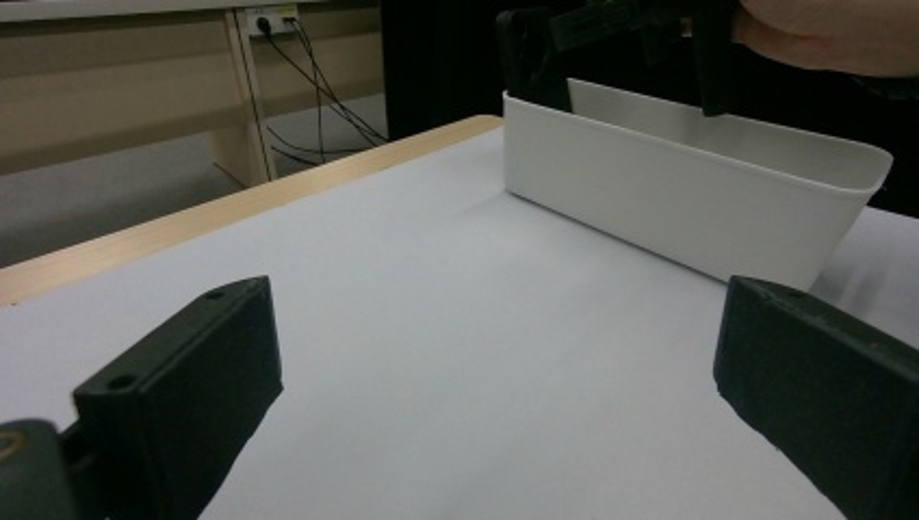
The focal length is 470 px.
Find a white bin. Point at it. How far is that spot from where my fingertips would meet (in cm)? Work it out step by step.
Where the fingertips would meet: at (499, 291), depth ≈ 11.4 cm
White bin: at (735, 193), depth ≈ 31.2 cm
Forward = object depth - fingertip depth = 31.2 - 11.4 = 19.8 cm
Right of the fingertips ≈ 17.5 cm
Down from the fingertips ≈ -5.2 cm
Total distance = √(forward² + right² + down²) = √(19.8² + 17.5² + (-5.2)²) = 26.9 cm
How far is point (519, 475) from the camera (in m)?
0.226
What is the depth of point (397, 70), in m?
1.548
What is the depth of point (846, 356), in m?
0.067
